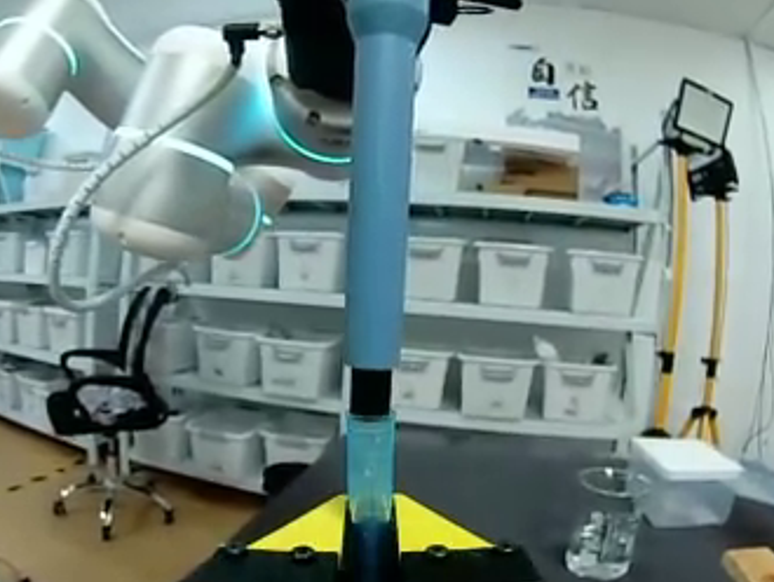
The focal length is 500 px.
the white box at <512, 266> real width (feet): 0.8
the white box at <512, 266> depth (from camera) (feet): 5.8
